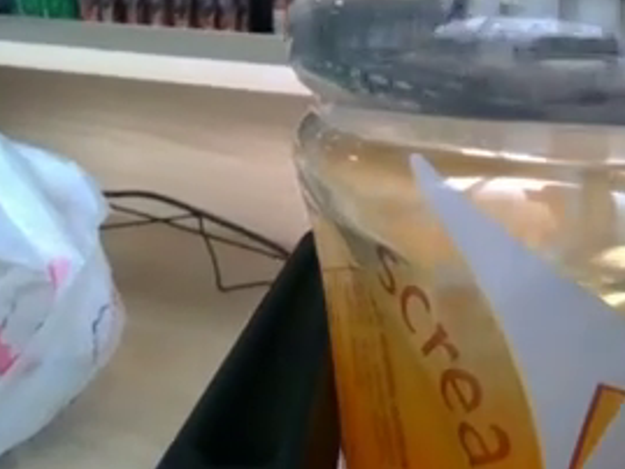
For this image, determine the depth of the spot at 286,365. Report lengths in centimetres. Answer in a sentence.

The spot at 286,365 is at a depth of 9.4 centimetres.

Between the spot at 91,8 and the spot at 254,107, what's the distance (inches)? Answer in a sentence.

The actual distance between the spot at 91,8 and the spot at 254,107 is close to 66.0 inches.

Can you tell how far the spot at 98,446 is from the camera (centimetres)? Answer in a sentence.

Measured from the camera, the spot at 98,446 is 45.3 centimetres away.

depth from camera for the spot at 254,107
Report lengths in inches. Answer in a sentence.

The spot at 254,107 lies at roughly 26.5 inches from the camera.

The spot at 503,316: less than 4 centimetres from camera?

no

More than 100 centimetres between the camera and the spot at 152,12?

yes

